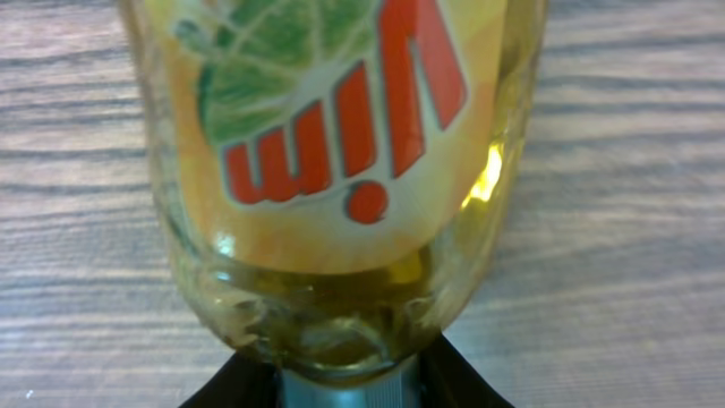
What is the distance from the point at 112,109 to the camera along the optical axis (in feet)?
0.293

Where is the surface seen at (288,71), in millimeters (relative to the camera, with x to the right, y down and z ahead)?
(-12, -22, 62)

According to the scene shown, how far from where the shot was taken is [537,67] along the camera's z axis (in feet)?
0.266

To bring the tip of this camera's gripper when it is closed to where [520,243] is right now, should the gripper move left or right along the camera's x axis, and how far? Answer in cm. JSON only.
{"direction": "right", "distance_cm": 4.3}

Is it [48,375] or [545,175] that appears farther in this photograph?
[48,375]

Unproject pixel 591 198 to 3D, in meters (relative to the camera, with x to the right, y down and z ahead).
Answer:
(0.058, -0.001, 0.091)

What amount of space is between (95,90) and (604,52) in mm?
118

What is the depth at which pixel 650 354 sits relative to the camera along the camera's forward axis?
0.352 feet

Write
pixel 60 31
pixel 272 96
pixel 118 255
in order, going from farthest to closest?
pixel 118 255, pixel 60 31, pixel 272 96

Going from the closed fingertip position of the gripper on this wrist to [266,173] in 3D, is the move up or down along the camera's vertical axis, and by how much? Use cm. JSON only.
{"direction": "up", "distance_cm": 4.0}

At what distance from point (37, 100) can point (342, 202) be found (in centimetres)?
8.5

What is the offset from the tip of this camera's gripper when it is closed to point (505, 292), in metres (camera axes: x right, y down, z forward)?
(0.041, -0.009, 0.008)

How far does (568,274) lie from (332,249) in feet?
0.239

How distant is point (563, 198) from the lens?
0.092 meters

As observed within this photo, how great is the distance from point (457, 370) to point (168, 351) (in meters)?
0.095

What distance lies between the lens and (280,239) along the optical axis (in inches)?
2.45

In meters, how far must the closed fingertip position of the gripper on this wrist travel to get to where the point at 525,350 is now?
0.053

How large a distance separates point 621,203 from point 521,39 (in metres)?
0.049

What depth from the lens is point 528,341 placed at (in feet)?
0.354

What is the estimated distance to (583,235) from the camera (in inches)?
3.74

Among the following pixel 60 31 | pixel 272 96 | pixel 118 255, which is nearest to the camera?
pixel 272 96

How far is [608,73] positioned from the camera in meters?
0.081

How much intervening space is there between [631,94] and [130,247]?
0.437ft

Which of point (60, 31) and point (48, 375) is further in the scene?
point (48, 375)

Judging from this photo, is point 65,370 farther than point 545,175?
Yes

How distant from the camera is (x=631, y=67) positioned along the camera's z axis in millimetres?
80

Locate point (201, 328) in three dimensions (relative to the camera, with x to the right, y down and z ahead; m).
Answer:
(-0.049, 0.039, 0.113)
